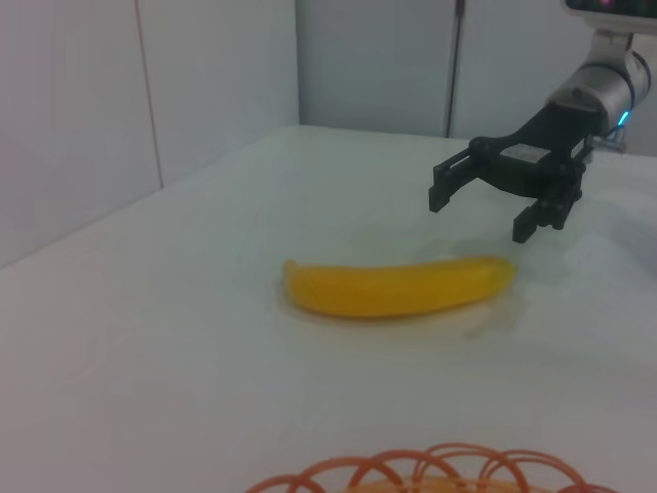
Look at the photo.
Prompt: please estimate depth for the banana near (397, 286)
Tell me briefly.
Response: The depth is 0.46 m.

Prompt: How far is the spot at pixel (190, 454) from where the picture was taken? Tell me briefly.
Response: Approximately 0.34 m.

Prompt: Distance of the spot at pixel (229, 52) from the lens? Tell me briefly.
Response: 0.83 m, roughly.

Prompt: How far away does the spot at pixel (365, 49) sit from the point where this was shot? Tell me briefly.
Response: 0.98 m, roughly.

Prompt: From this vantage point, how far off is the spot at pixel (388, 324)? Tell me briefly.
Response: Close to 0.46 m.

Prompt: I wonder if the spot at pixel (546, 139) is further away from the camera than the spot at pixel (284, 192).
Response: No

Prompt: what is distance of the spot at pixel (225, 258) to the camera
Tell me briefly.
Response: Somewhere near 0.57 m.

